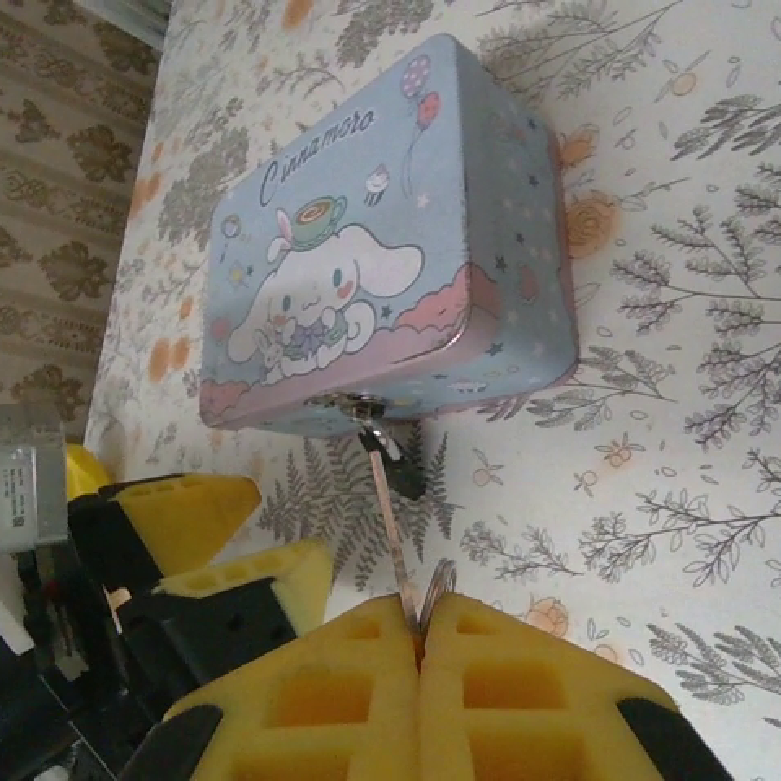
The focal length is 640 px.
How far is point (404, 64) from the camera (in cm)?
25.1
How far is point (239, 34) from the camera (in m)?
0.555
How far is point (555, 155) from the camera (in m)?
0.281
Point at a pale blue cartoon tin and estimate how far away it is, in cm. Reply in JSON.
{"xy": [389, 259], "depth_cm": 23.6}
